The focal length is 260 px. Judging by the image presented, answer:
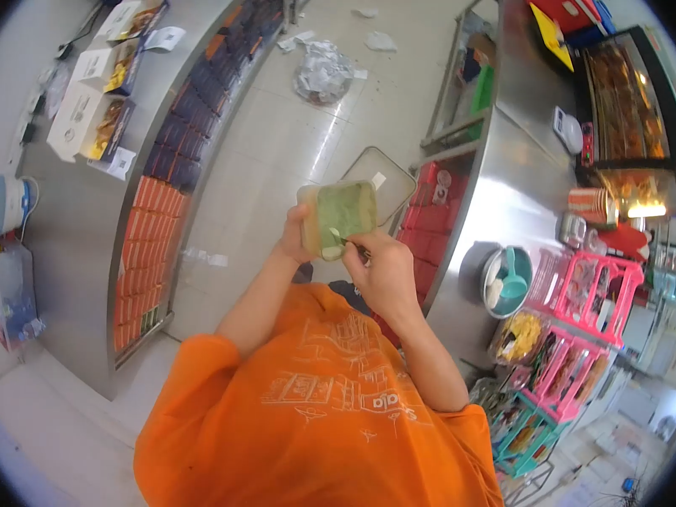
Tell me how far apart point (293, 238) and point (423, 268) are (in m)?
0.731

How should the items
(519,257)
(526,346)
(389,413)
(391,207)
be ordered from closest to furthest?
(389,413)
(391,207)
(519,257)
(526,346)

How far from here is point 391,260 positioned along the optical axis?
0.276 meters

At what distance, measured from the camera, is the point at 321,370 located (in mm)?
299

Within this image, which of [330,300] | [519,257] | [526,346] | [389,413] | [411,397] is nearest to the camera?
[389,413]

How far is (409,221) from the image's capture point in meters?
1.190

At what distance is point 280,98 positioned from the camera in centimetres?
122.0

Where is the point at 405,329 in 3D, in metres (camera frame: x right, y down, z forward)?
(0.081, 0.090, 0.291)

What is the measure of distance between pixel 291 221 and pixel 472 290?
1.993 feet

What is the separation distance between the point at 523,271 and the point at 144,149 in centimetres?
111.2

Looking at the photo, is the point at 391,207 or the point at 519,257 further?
the point at 519,257

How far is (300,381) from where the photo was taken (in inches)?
10.49

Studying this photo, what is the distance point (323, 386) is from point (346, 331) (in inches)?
5.83

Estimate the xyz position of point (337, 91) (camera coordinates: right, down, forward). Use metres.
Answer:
(0.003, -0.892, 1.222)

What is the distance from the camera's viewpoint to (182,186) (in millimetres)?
990

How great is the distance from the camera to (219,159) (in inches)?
47.75

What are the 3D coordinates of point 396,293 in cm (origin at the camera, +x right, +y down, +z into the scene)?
(6.4, 4.5, 28.0)

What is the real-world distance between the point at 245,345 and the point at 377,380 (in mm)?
205

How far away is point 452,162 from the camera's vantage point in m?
1.161

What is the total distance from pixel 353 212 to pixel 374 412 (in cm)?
27.7

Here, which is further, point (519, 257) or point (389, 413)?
point (519, 257)

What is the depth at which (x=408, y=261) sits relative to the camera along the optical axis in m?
0.288

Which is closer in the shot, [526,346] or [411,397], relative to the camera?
[411,397]
